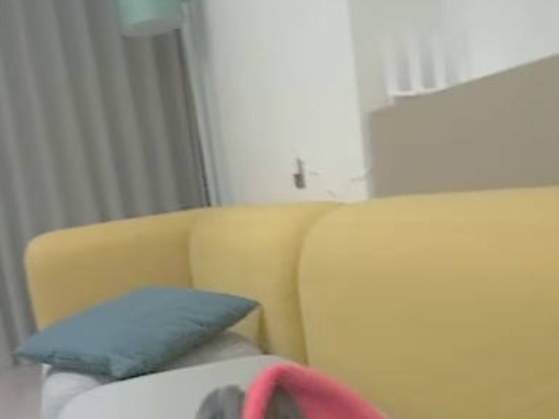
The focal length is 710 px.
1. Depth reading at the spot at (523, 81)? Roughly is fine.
133 cm.
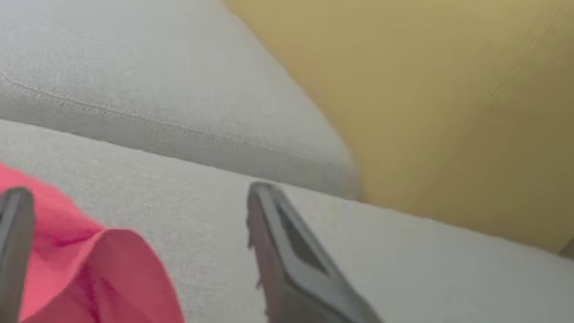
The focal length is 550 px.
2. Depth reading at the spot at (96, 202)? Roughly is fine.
37 cm.
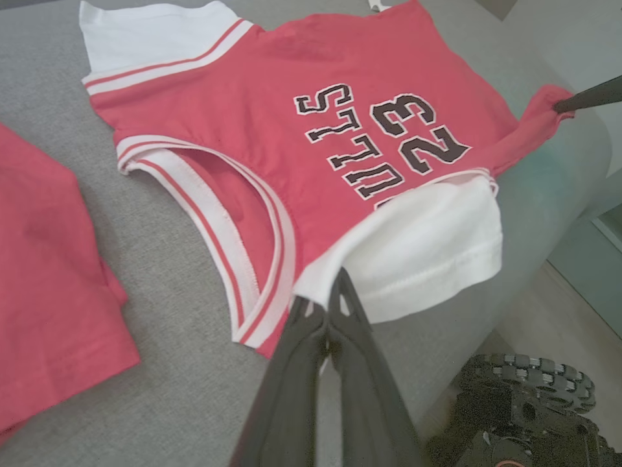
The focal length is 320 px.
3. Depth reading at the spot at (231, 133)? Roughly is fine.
25 cm.
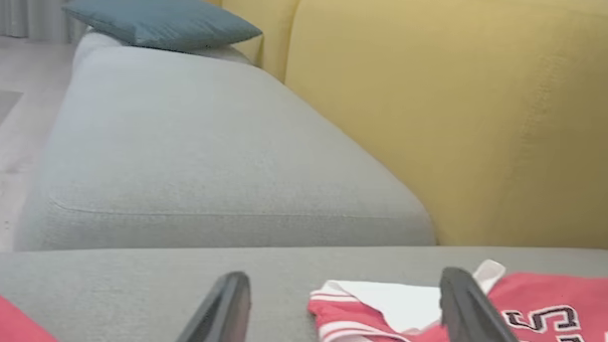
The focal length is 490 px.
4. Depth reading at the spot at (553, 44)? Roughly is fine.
65 cm.
